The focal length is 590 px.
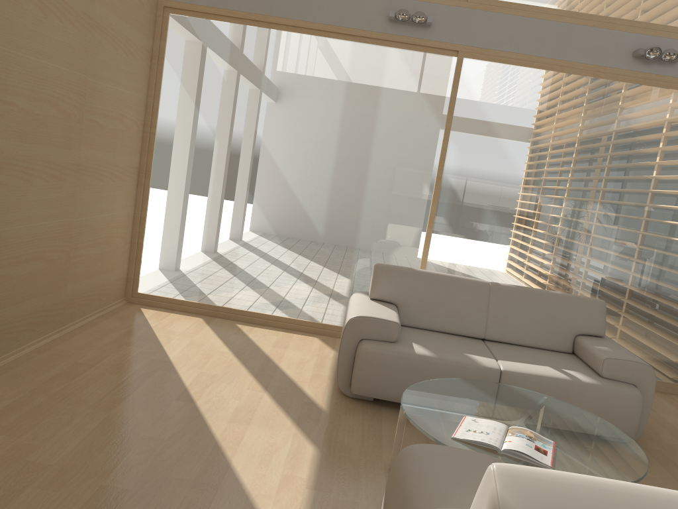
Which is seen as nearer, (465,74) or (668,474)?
(668,474)

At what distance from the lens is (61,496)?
2.39 meters

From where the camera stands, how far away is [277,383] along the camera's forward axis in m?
4.00

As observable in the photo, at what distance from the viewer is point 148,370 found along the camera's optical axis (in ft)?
12.7

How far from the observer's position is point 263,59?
512 cm

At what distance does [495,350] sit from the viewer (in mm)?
4127

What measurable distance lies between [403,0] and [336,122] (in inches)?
45.7

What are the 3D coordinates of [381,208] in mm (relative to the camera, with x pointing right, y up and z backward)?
(374, 409, -5225)

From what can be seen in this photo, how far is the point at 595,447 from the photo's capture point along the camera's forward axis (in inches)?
111

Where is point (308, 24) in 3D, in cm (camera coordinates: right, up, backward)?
(-26, 197, -503)

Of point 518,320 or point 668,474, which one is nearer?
point 668,474

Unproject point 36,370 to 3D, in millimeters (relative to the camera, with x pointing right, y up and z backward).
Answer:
(-1847, -708, -3580)

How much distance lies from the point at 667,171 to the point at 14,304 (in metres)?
5.13

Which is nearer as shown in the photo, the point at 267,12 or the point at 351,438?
the point at 351,438

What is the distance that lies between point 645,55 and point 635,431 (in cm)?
303

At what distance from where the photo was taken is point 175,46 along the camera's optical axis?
16.9ft

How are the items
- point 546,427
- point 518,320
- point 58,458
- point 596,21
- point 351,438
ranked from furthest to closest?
point 596,21 > point 518,320 > point 351,438 > point 546,427 > point 58,458

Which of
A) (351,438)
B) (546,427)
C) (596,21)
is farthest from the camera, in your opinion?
(596,21)

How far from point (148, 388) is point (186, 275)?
1.93 metres

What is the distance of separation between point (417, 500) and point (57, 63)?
11.2 ft

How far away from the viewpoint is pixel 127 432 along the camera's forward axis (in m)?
3.00

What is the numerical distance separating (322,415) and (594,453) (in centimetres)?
155

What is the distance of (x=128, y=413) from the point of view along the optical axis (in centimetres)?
321
